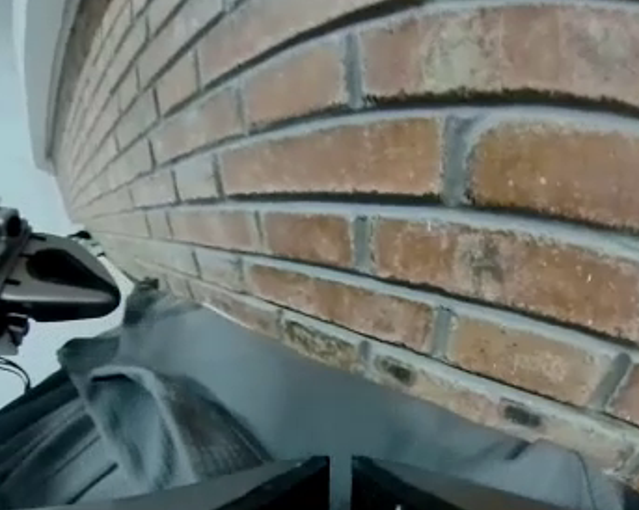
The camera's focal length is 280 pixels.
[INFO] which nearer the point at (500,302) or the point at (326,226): the point at (500,302)
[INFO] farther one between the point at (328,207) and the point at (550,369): the point at (328,207)
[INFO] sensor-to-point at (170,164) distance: 37.9 cm
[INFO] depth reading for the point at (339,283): 24.1 cm
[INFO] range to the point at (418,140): 16.3 cm
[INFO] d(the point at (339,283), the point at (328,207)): 6.5 cm
